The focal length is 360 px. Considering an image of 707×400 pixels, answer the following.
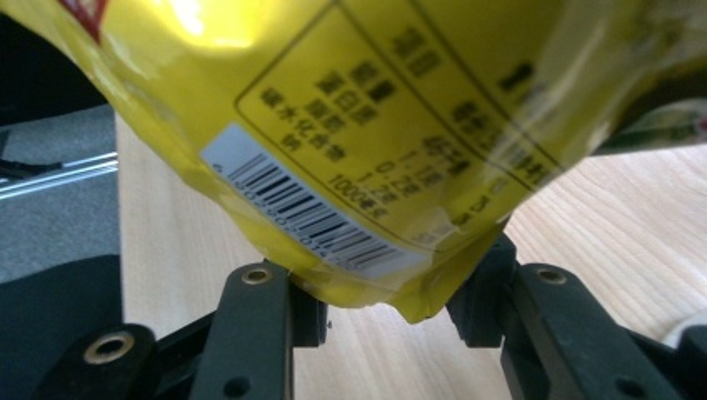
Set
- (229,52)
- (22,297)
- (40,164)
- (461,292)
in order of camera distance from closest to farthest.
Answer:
(229,52) < (461,292) < (22,297) < (40,164)

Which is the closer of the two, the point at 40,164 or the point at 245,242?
the point at 245,242

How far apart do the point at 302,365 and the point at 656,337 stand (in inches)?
5.98

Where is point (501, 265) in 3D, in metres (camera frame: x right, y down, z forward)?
(0.030, 0.014, 0.074)

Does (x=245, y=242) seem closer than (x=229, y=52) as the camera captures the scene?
No

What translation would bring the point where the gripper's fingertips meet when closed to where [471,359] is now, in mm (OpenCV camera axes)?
(40, 59, 36)

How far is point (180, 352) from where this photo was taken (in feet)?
0.21

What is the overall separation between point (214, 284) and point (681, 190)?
26.3cm

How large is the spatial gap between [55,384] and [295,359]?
0.11 metres

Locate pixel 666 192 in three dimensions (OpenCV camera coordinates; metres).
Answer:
(0.182, -0.004, 0.209)

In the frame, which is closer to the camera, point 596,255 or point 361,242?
point 361,242

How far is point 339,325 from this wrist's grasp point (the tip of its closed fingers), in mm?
67

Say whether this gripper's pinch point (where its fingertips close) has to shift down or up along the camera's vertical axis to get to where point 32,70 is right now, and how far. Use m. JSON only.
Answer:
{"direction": "up", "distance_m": 0.351}

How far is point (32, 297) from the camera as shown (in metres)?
0.20

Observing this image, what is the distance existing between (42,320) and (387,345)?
17.4 centimetres

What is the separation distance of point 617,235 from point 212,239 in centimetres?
21.1

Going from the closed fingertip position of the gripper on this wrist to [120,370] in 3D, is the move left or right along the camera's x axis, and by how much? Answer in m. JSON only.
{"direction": "left", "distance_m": 0.042}

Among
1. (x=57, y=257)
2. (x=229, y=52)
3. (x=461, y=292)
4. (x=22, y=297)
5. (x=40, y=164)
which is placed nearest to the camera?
(x=229, y=52)

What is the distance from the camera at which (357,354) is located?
150 mm

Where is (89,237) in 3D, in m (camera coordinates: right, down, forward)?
(-0.692, 0.100, 0.945)

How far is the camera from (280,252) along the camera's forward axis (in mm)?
64

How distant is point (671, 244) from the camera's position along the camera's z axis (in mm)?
186

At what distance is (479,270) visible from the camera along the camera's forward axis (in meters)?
0.07

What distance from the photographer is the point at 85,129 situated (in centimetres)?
117.8

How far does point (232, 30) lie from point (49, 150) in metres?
1.43

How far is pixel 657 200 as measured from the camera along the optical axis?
0.20 metres

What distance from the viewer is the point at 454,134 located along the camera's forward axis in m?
0.04
